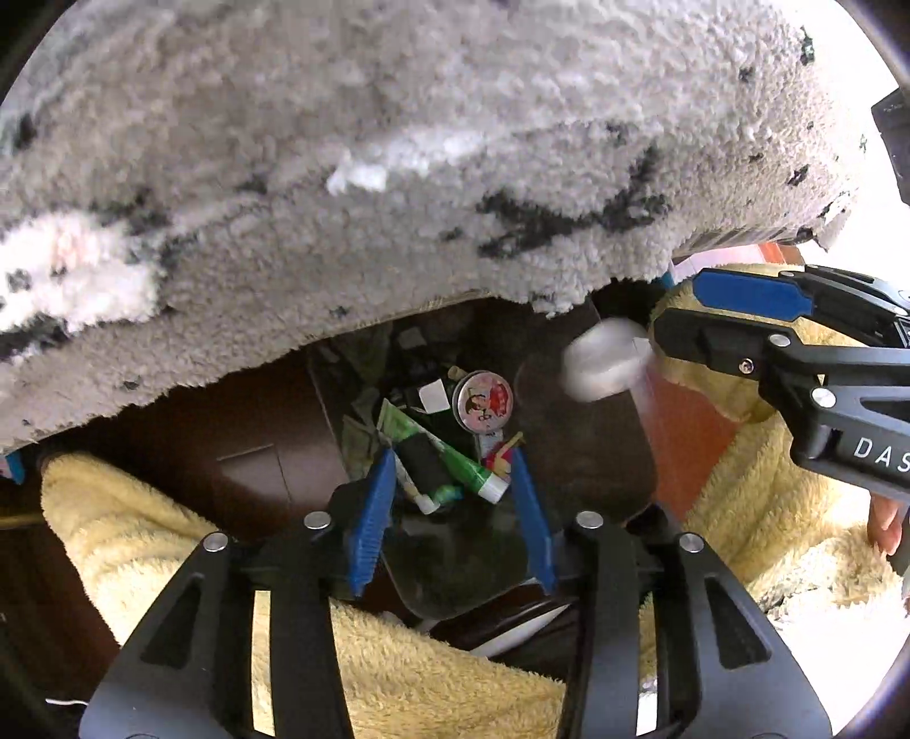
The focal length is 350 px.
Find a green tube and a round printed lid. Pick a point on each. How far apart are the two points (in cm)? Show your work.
Green tube: pixel (449, 460), depth ~ 35.4 cm
Round printed lid: pixel (484, 399), depth ~ 36.8 cm
Gap in the image plane ~ 7.3 cm
Depth gap = 36.8 - 35.4 = 1.4 cm
Straight-line distance = sqrt(gap in the image plane**2 + depth gap**2) = sqrt(7.3**2 + 1.4**2) = 7.4 cm
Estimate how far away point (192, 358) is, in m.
0.111
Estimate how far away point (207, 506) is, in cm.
33.4
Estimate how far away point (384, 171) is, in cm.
7.5
